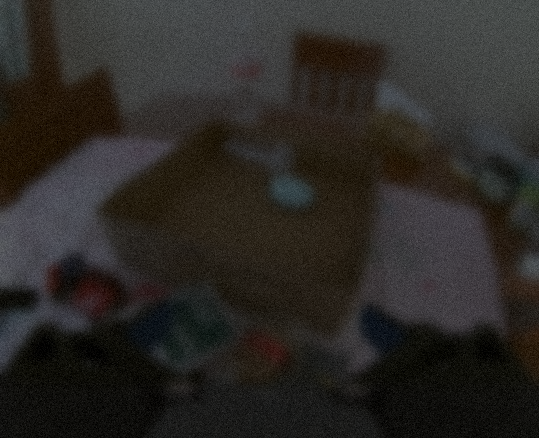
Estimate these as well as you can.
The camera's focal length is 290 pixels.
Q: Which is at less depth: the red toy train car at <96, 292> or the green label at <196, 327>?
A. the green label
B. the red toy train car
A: A. the green label
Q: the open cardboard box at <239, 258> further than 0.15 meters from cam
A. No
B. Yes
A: B. Yes
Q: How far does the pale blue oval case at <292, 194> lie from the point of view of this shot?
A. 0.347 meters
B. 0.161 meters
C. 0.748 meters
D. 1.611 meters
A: A. 0.347 meters
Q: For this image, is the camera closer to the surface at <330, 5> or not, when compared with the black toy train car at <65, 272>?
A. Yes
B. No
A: B. No
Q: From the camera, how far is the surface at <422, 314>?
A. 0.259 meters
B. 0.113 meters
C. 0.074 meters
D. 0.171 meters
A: A. 0.259 meters
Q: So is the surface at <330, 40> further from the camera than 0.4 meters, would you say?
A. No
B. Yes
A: B. Yes
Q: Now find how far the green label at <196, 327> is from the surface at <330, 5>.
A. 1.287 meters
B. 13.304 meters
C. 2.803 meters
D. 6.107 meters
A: A. 1.287 meters
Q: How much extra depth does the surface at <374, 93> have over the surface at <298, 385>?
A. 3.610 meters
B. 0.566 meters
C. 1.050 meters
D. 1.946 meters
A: C. 1.050 meters
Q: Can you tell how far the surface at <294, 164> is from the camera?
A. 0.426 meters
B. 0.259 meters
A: A. 0.426 meters
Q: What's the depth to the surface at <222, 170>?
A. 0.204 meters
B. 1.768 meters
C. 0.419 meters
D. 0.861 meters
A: C. 0.419 meters
